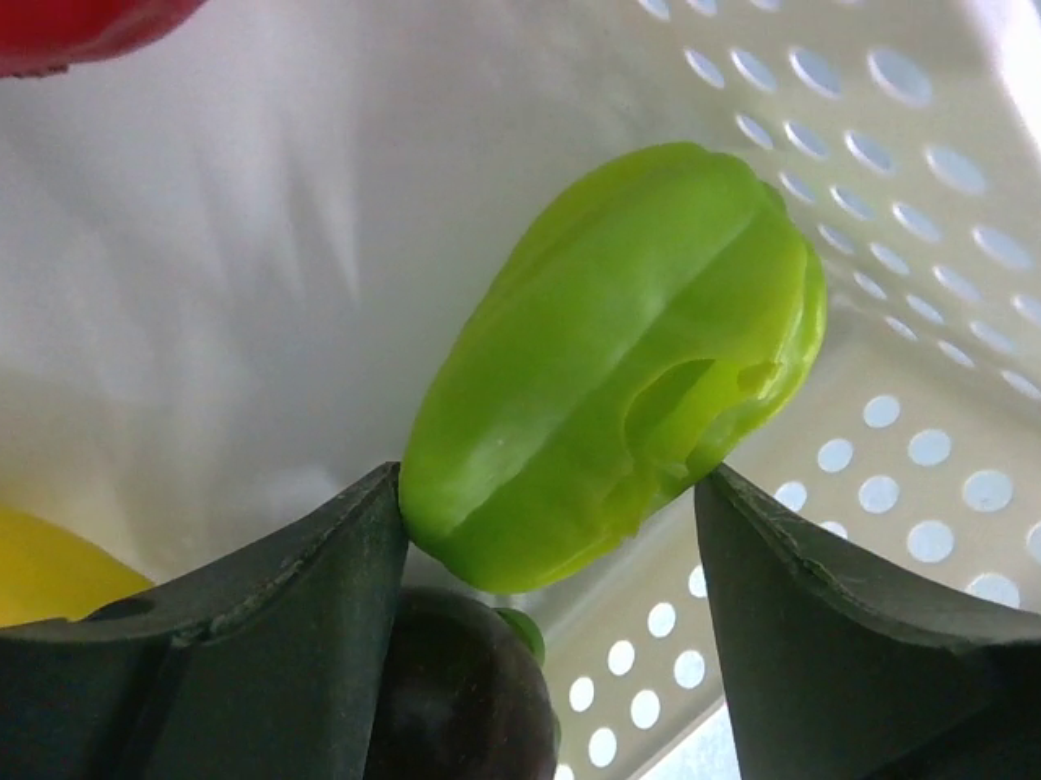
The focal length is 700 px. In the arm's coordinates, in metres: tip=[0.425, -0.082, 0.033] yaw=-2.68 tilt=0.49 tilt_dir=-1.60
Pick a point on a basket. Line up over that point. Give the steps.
Basket: at (226, 212)
Spot straight below the gripper: (552, 480)
Error right in the image: about -0.056 m
Error up in the image: about 0.057 m
Image right, in the arm's axes = (cos(yaw), sin(yaw)) = (cos(-2.68), sin(-2.68)) = (-0.895, -0.445)
Image up, in the arm's axes = (-sin(yaw), cos(yaw)) = (0.445, -0.895)
Move = error right * image right + error up * image up = -0.056 * (-0.895, -0.445) + 0.057 * (0.445, -0.895) = (0.075, -0.026) m
New position = tip + move = (0.425, -0.082) + (0.075, -0.026) = (0.500, -0.108) m
Length of the move = sqrt(0.075^2 + (-0.026)^2) = 0.079 m
Already lined up (within 0.02 m)? 0.079 >= 0.02, so no
